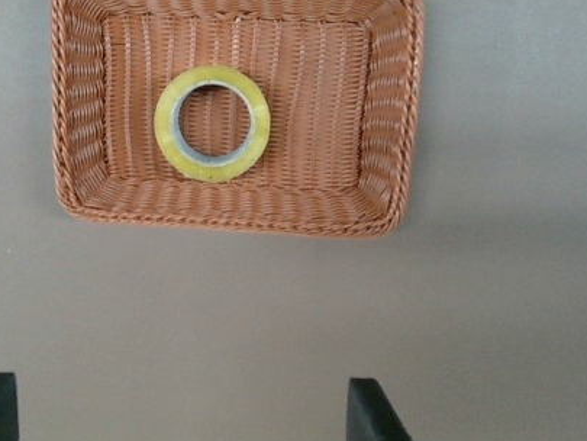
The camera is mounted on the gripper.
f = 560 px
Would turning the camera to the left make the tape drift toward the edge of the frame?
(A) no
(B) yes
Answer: (A)
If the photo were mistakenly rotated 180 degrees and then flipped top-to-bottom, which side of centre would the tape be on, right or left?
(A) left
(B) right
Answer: (B)
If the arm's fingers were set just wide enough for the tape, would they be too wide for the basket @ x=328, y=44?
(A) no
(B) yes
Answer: (A)
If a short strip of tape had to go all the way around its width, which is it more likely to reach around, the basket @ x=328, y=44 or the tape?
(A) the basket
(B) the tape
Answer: (B)
